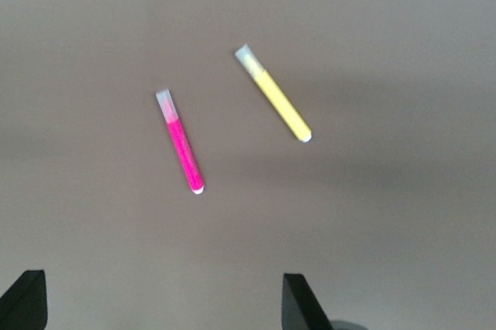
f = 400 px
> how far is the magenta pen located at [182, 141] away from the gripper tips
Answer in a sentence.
The distance from the fingertips to the magenta pen located at [182, 141] is 0.312 m.
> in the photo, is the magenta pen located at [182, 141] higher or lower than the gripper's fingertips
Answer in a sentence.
In the photo, the magenta pen located at [182, 141] appears higher than the gripper's fingertips.
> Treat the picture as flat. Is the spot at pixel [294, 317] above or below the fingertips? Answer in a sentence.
The spot at pixel [294, 317] appears below the fingertips in the picture.
